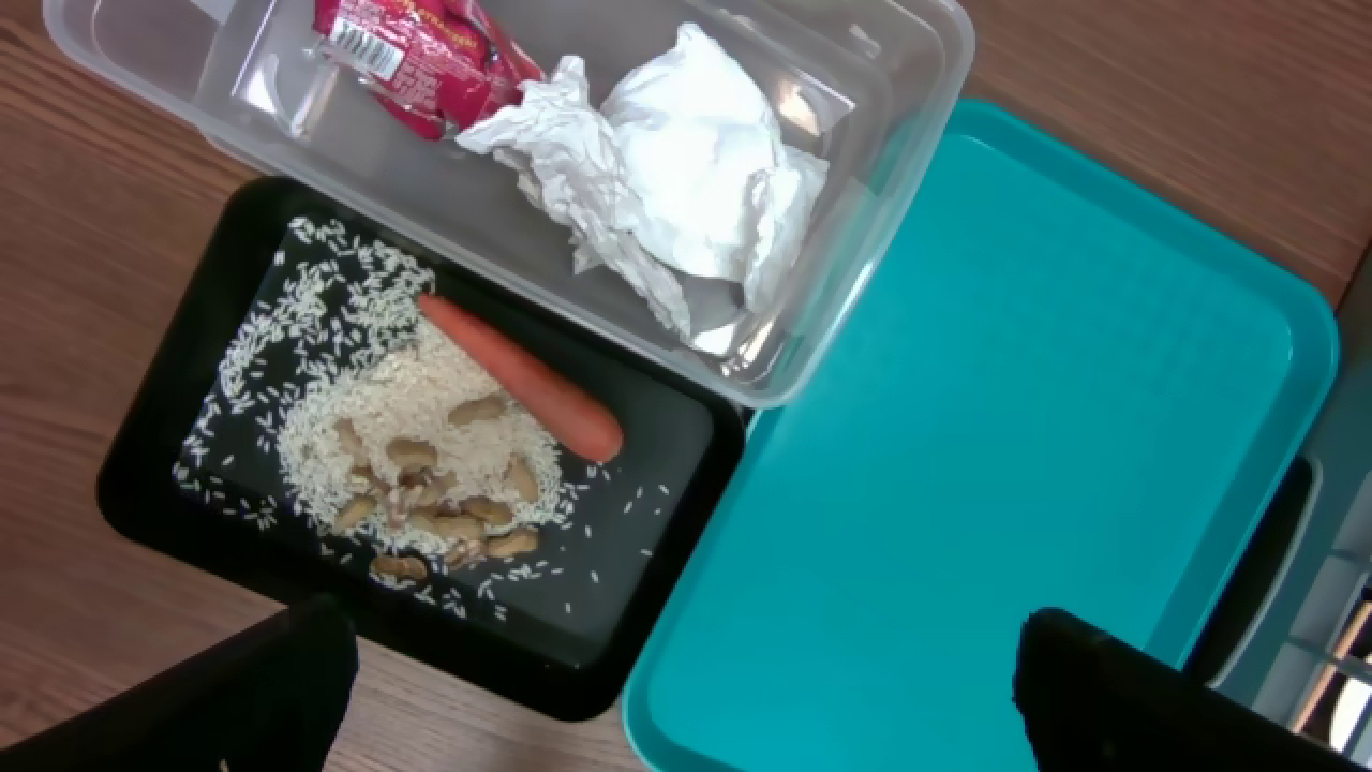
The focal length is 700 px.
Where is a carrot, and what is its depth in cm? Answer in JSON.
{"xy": [522, 380], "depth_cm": 35.5}
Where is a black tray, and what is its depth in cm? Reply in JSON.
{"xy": [194, 406], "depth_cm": 35.4}
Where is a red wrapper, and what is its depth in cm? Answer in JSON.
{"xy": [408, 39], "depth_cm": 33.3}
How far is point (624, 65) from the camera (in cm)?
36.3
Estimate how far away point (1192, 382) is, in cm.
41.2
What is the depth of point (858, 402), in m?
0.392
